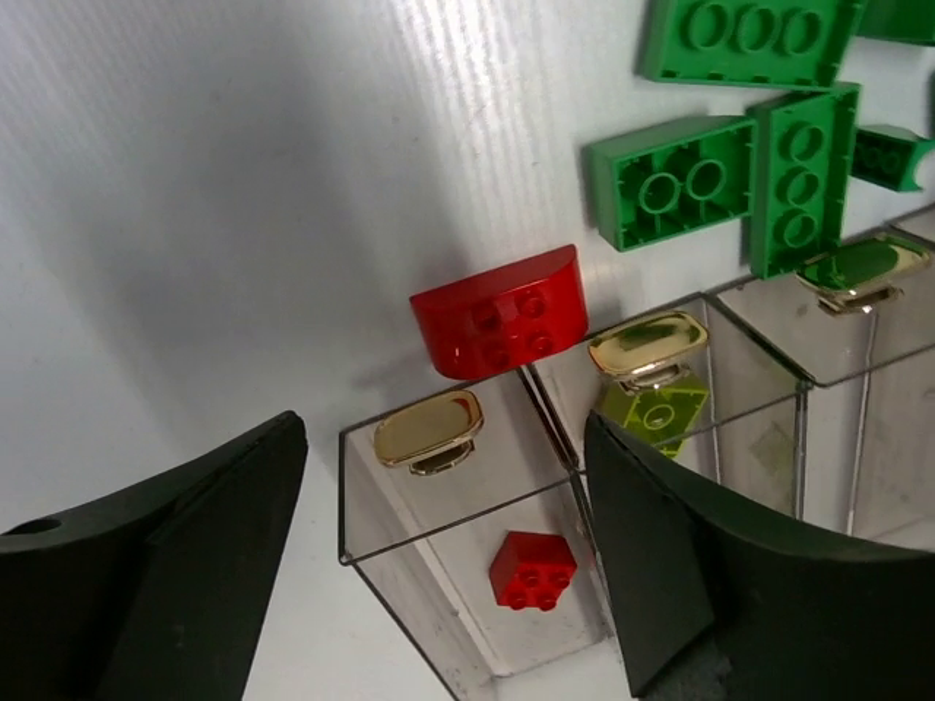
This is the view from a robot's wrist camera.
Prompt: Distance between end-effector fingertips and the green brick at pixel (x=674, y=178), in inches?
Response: It measures 4.2 inches.

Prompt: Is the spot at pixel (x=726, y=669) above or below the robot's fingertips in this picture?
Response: In the picture, the spot at pixel (x=726, y=669) is below the robot's fingertips.

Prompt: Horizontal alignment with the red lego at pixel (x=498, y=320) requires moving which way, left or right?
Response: I'm going with right.

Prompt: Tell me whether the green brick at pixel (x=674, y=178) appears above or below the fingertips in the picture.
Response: In the picture, the green brick at pixel (x=674, y=178) is above the fingertips.

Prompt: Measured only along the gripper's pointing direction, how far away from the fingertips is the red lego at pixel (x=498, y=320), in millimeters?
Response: The red lego at pixel (x=498, y=320) is 54 millimeters ahead.

